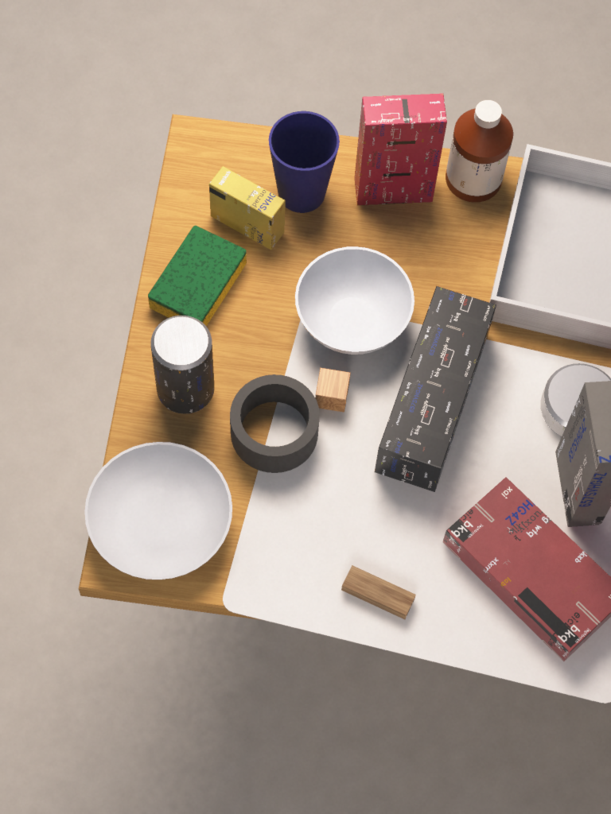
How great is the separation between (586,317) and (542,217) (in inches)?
6.73

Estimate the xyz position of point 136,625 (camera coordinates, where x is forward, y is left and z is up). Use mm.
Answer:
(2520, 261, -338)

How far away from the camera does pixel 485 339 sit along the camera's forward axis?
186.6cm

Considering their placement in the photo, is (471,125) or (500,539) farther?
(471,125)

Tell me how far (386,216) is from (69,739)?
981mm

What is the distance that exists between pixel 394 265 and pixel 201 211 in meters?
0.253

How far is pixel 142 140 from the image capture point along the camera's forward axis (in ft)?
9.485

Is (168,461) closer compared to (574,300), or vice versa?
(168,461)

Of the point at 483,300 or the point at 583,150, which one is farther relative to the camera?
the point at 583,150

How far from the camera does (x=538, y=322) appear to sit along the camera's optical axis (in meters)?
1.887

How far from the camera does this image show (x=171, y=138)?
2006 mm

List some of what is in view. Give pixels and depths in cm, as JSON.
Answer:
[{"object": "box", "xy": [247, 207], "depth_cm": 189.0}, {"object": "block", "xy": [332, 389], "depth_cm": 182.9}]

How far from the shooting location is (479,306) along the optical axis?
183.7 centimetres

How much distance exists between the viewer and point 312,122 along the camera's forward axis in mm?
1903

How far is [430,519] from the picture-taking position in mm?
1804

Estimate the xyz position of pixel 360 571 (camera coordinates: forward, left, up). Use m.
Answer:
(1.760, -0.060, -0.177)

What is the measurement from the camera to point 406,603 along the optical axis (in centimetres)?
174.6

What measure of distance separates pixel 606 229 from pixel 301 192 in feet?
1.225
